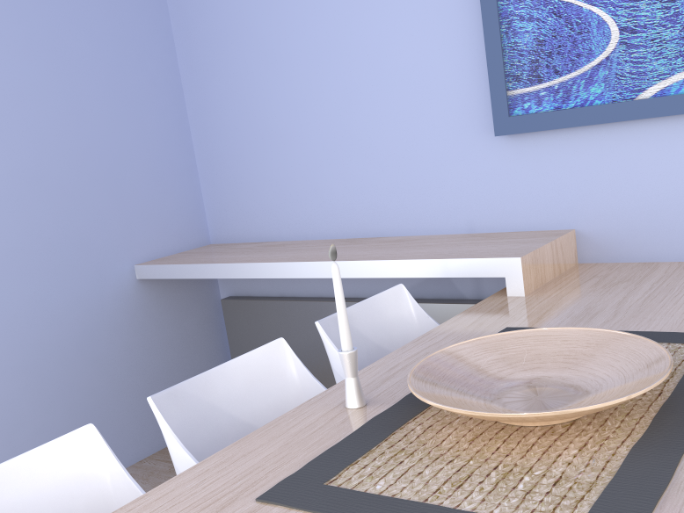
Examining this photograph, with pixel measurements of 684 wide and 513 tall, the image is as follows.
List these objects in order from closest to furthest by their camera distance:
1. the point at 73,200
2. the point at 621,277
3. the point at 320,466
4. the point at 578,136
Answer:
the point at 320,466
the point at 621,277
the point at 578,136
the point at 73,200

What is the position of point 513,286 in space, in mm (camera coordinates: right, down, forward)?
(525, 93, 2367)

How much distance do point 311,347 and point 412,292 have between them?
22.5 inches

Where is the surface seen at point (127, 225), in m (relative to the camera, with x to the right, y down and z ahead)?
(-0.92, -0.13, 3.42)

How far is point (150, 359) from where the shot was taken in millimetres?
3503

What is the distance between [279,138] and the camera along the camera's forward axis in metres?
3.40

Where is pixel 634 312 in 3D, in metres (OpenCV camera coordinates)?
(0.77, 0.15, 2.00)

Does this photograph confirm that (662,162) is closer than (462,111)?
Yes

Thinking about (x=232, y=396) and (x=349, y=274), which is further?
(x=349, y=274)

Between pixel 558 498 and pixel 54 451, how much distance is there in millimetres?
962

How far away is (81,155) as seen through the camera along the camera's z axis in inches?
128

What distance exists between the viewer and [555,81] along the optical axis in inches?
100

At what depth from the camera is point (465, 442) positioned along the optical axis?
1.36 metres

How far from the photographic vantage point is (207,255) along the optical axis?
11.2 ft

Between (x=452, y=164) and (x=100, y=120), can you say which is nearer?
(x=452, y=164)

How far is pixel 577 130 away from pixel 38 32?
2085mm

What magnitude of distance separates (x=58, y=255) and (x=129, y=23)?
107 centimetres

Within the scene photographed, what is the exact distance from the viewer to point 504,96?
2.67 meters

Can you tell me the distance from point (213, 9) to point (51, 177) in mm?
1019

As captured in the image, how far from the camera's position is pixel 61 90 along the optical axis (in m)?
3.19

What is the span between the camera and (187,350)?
3.67m

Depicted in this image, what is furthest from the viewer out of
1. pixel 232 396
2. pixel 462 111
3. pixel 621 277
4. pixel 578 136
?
pixel 462 111

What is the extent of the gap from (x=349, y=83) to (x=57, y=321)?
1.50 metres
